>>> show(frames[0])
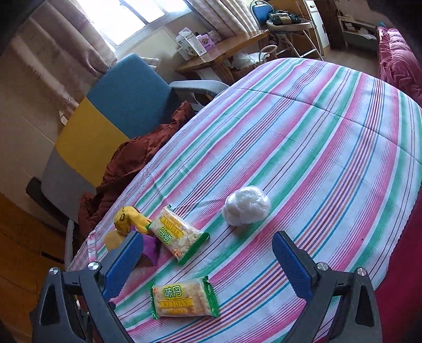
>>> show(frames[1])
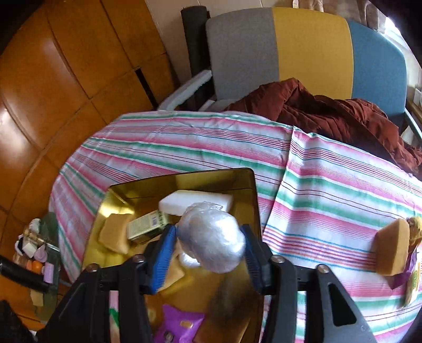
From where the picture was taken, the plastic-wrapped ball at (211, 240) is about 9 centimetres away.
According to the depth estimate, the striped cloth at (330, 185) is 21 centimetres from the camera.
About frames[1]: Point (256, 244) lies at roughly 9 centimetres from the camera.
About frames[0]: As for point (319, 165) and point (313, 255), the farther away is point (319, 165).
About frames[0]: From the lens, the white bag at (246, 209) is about 17 centimetres away.
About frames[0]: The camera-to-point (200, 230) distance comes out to 22 centimetres.
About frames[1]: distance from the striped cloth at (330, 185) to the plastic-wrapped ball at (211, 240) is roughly 23 centimetres
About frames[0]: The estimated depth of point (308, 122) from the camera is 21 centimetres.
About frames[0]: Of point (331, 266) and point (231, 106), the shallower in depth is point (331, 266).
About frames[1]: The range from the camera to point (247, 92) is 74 centimetres.
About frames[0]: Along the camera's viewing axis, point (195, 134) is 36 centimetres out.
